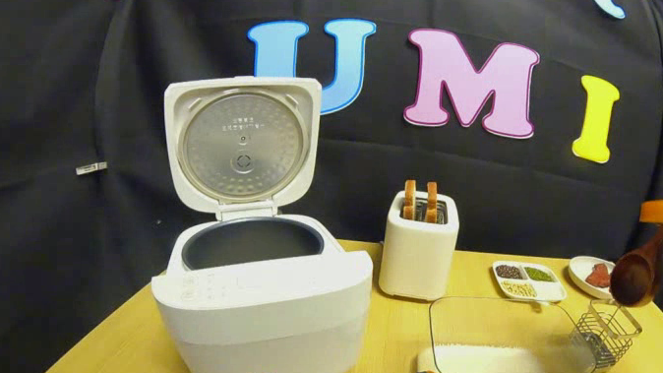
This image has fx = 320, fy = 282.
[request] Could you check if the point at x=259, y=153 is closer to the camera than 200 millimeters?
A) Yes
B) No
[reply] B) No
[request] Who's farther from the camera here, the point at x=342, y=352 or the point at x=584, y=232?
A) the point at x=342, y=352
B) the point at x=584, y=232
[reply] B) the point at x=584, y=232
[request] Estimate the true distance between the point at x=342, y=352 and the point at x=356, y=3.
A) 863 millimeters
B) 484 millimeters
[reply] A) 863 millimeters
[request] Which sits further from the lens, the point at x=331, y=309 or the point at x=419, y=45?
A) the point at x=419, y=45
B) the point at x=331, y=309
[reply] A) the point at x=419, y=45
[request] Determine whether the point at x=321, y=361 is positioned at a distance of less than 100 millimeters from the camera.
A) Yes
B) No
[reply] B) No
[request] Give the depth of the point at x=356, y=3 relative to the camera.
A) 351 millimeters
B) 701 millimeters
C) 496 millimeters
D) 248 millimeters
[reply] B) 701 millimeters
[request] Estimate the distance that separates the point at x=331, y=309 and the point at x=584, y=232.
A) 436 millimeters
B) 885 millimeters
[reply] B) 885 millimeters
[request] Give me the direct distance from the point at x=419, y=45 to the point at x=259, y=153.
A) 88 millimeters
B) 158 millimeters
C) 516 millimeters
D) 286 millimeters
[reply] C) 516 millimeters
